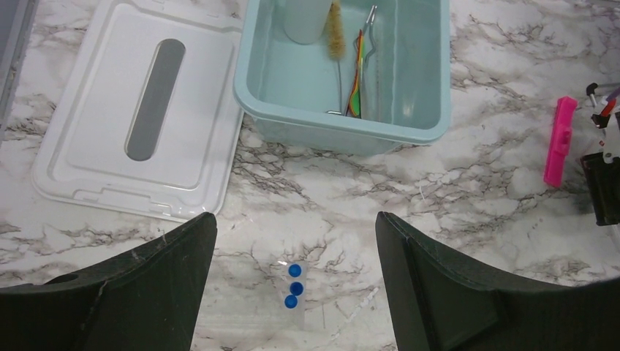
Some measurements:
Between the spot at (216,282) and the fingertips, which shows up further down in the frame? the spot at (216,282)
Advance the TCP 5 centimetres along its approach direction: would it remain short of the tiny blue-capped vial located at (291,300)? nope
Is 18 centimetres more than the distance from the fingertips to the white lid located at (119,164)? nope
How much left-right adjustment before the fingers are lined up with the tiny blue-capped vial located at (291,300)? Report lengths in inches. 0.6 inches left
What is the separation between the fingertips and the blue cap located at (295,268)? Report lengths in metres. ~0.180 metres
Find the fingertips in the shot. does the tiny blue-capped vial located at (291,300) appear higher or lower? lower
